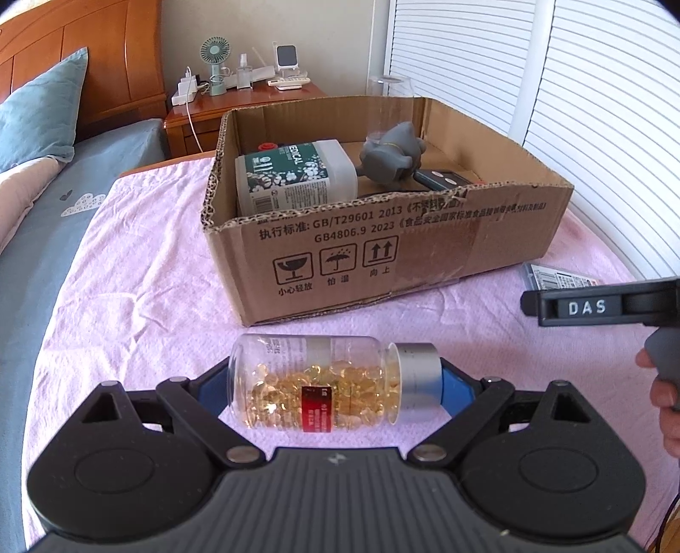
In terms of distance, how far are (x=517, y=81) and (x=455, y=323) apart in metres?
0.655

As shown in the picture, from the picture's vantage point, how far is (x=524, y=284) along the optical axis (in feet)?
0.717

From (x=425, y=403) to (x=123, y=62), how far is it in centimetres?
111.8

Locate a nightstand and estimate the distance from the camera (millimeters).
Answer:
(238, 102), 742 millimeters

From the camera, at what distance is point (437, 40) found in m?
0.705

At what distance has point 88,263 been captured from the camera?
0.223 meters

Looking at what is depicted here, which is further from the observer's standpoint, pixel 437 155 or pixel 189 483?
pixel 437 155

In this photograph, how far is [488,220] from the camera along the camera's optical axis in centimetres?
17.4

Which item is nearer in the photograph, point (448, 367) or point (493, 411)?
point (493, 411)

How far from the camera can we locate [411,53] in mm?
854

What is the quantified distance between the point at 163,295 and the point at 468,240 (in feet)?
0.680

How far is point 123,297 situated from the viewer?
0.651 ft

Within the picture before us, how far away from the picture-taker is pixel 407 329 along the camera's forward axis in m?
0.189

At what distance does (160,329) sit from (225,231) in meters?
0.097

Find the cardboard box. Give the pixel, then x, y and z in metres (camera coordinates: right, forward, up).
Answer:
[382,251], at (0.026, 0.169, 0.018)

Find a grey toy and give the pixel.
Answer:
(391,157)

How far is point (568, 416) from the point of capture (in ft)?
0.232

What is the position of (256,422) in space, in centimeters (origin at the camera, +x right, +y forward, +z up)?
(-3.1, 11.3, -5.3)

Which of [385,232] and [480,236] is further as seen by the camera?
[480,236]

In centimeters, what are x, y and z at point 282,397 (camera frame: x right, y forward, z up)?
(-2.0, 11.4, -4.2)
